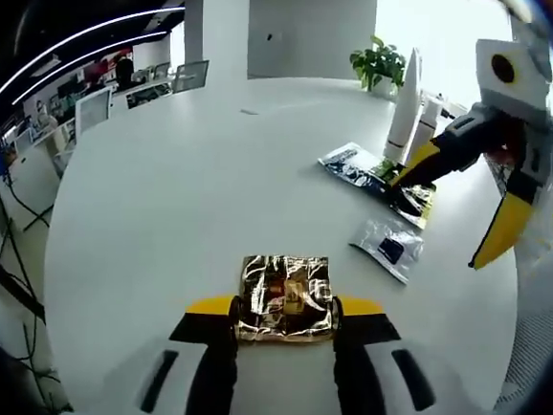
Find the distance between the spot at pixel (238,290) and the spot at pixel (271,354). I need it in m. 0.050 m
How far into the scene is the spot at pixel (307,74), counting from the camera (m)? 2.512 m
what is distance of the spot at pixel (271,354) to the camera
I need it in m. 0.098 m
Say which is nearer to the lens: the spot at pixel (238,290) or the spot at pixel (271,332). The spot at pixel (271,332)
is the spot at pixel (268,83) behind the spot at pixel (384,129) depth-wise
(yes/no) Yes
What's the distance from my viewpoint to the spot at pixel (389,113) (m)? 0.550 m
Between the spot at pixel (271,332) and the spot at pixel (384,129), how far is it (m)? 0.465 m
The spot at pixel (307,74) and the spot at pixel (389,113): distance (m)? 2.578 m
